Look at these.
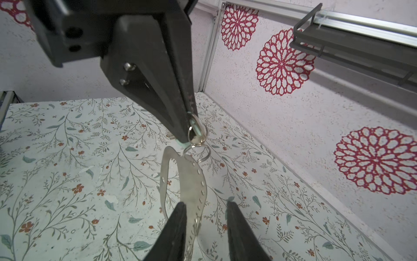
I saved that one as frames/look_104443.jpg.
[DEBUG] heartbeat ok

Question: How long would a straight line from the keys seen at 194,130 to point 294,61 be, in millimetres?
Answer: 542 millimetres

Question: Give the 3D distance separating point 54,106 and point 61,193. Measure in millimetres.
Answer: 317 millimetres

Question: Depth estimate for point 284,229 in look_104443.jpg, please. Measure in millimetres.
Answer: 353 millimetres

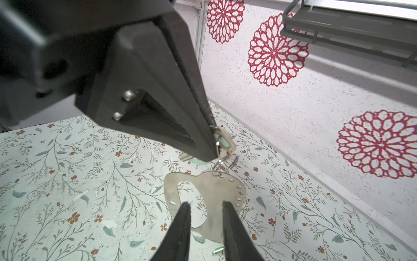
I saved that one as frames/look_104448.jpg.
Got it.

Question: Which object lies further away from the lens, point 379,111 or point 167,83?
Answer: point 379,111

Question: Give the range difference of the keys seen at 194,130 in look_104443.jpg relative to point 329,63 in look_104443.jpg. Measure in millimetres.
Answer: -322 millimetres

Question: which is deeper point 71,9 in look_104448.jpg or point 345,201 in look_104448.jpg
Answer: point 345,201 in look_104448.jpg

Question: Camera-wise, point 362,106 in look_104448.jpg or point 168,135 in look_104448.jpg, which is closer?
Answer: point 168,135 in look_104448.jpg

